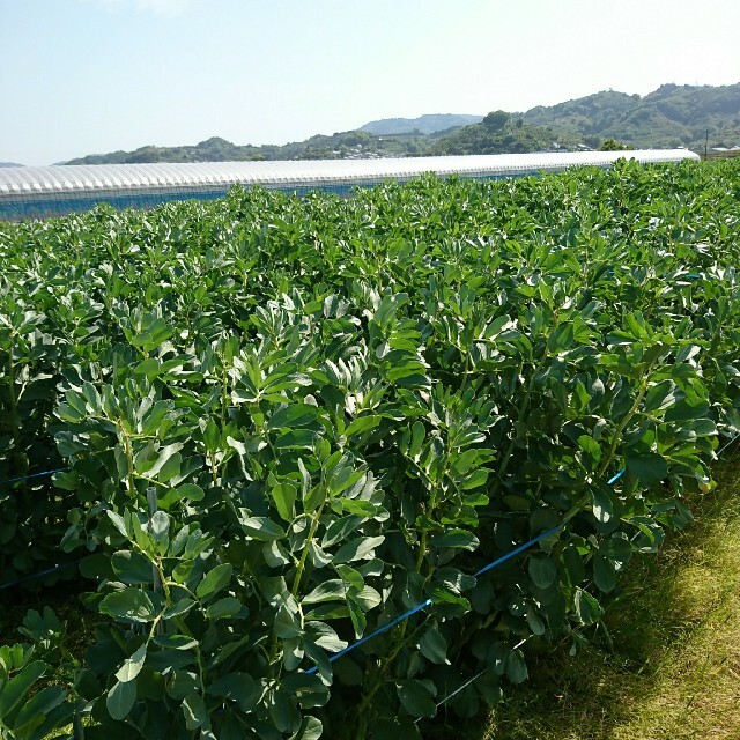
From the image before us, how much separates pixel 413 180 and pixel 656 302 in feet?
19.1

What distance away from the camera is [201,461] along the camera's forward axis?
63.6 inches

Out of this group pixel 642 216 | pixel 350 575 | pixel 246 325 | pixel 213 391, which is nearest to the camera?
pixel 350 575

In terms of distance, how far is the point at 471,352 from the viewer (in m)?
2.13

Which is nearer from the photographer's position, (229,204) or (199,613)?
(199,613)

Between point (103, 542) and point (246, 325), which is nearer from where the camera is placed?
point (103, 542)

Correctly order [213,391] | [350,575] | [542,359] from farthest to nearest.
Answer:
[542,359], [213,391], [350,575]

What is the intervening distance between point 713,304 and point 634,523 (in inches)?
49.5

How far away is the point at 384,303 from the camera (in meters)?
2.23

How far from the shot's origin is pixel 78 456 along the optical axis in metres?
1.86

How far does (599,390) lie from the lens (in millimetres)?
2053

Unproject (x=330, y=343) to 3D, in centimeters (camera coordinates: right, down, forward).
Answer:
(-12, -8, 216)

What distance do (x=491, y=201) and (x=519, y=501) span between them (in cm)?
417

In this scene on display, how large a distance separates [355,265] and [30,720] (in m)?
2.12

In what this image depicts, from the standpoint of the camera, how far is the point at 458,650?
2309mm

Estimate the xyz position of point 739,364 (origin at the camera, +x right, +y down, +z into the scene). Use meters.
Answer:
(1.58, -0.02, 3.06)

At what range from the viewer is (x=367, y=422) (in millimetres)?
1603

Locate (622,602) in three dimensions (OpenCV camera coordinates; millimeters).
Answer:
(1058, 976, 3004)

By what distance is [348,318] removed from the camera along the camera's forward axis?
2.38 metres

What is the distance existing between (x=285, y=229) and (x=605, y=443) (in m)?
2.39

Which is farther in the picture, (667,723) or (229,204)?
(229,204)

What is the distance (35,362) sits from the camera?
2.71 m

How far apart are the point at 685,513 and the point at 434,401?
143cm
